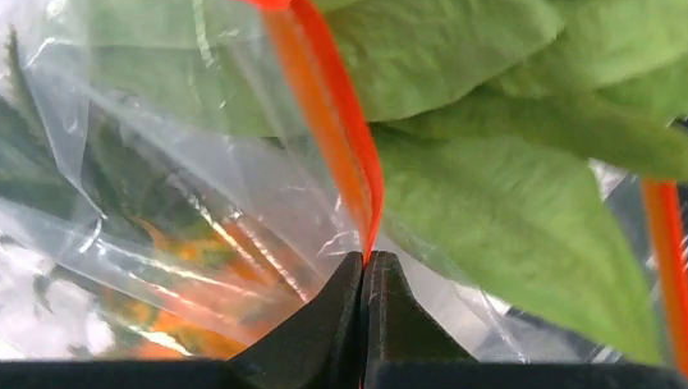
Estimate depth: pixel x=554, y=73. 0.119 m.
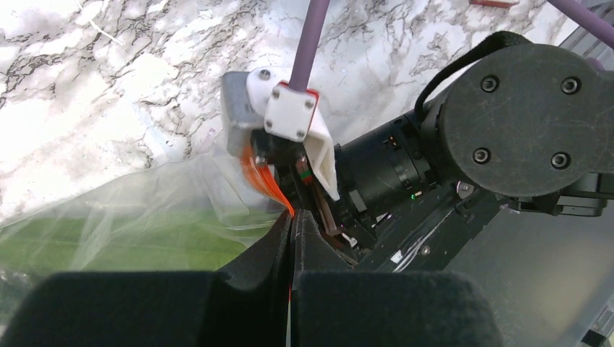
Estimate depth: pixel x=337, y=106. 0.329 m.
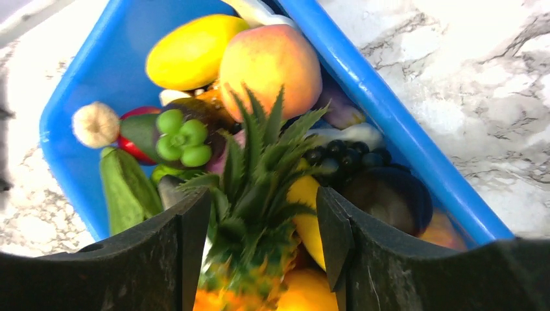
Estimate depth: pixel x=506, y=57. 0.237 m.
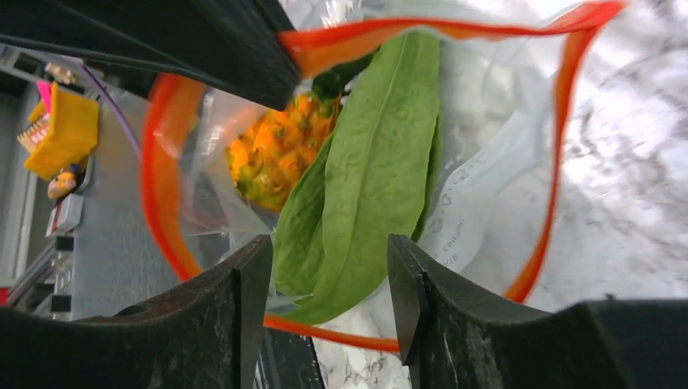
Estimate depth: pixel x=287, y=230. 0.221 m.
